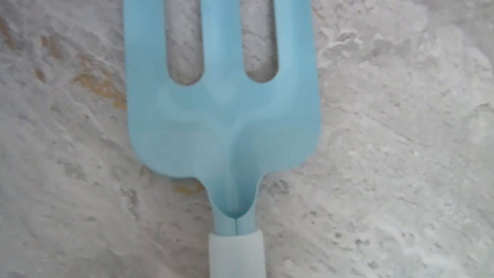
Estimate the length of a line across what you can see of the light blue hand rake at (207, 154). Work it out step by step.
Physical span ≈ 6.0 cm
Edges: (139, 157), (313, 150)
Span in the image = √((313 − 139)² + (157 − 150)²) = 174 px
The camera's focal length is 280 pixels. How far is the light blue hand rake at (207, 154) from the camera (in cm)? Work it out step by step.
Distance from the camera = focal length × physical span ÷ span in the image = 280 × 6.0 ÷ 174 = 9.7 cm
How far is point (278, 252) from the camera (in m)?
0.101
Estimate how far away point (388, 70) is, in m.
0.106
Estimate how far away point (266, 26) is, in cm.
10.1
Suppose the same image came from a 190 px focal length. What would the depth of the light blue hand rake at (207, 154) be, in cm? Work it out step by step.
Distance from the camera = focal length × physical span ÷ span in the image = 190 × 6.0 ÷ 174 = 6.6 cm
